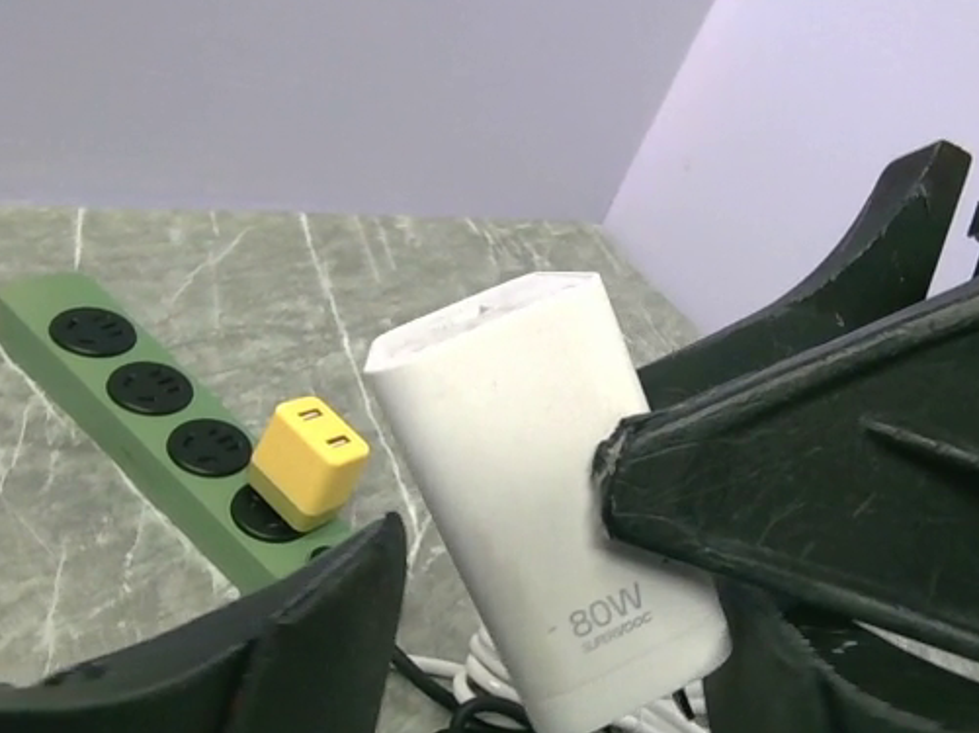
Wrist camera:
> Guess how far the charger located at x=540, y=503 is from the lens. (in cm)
about 9.6 cm
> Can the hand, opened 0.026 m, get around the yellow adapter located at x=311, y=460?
no
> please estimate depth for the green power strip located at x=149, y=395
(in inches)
about 14.2 in
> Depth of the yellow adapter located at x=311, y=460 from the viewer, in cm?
about 31.9 cm
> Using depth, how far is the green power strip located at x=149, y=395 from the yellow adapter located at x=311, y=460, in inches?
about 4.1 in
